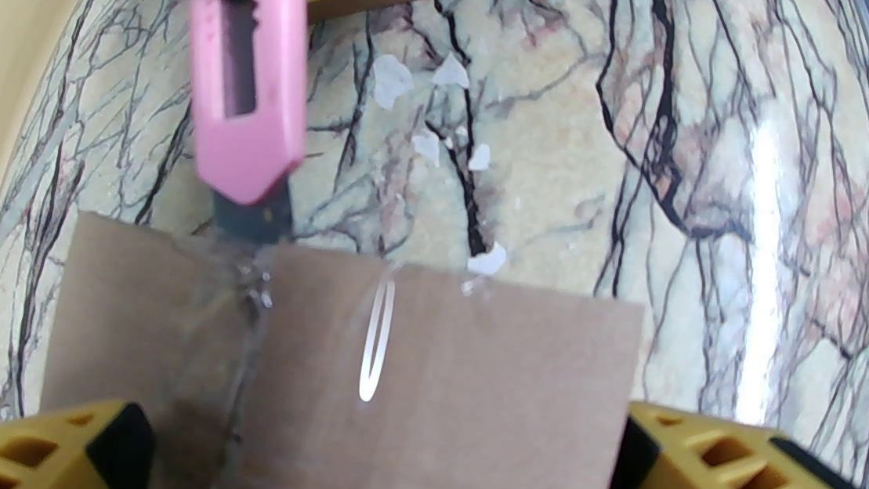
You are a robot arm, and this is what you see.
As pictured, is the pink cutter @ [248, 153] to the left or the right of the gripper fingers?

Left.

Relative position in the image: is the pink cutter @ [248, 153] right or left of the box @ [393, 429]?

Left.

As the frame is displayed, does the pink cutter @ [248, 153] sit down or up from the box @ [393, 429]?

Up.

